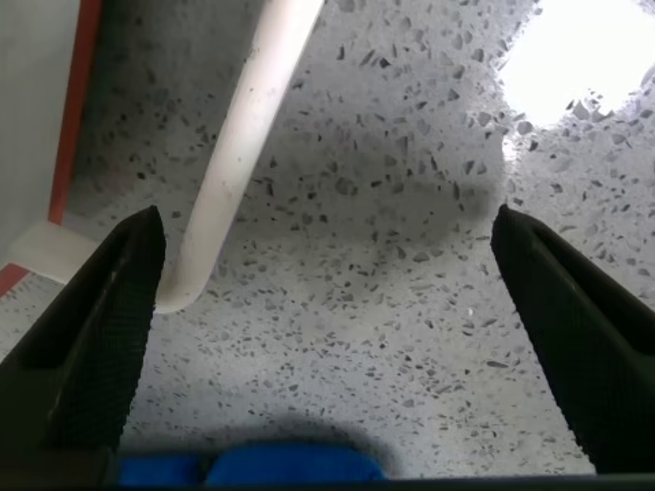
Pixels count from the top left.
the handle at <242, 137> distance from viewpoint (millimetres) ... 96
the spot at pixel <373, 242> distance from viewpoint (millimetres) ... 148
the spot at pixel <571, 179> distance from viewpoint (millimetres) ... 134
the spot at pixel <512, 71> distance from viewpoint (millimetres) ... 120
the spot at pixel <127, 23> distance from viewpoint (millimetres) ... 119
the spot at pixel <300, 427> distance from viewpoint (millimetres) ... 197
